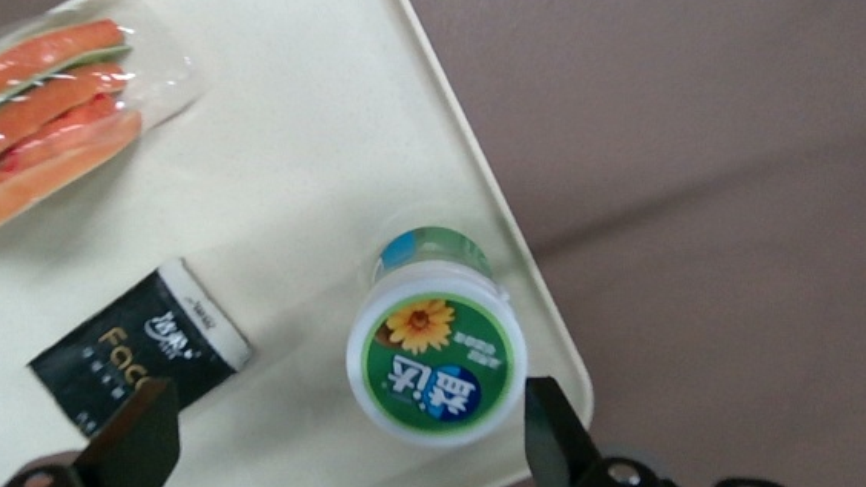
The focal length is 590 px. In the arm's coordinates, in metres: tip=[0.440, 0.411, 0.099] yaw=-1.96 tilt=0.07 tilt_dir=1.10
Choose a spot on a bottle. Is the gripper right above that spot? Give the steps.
Bottle: pixel (436, 361)
Going straight down, the gripper lands at: (367, 347)
Gap right in the image ~ 0.020 m
Gap up in the image ~ -0.005 m
Image right, in the arm's axes = (cos(yaw), sin(yaw)) = (cos(-1.96), sin(-1.96)) = (-0.379, -0.925)
Image up, in the arm's axes = (-sin(yaw), cos(yaw)) = (0.925, -0.379)
Move = gap right * image right + gap up * image up = 0.020 * (-0.379, -0.925) + (-0.005) * (0.925, -0.379) = (-0.012, -0.017) m
Target = tip + move = (0.440, 0.411) + (-0.012, -0.017) = (0.428, 0.394) m
Length of the move = sqrt((-0.012)**2 + (-0.017)**2) = 0.021 m
Lined up (within 0.02 m)? 0.021 >= 0.02, so no
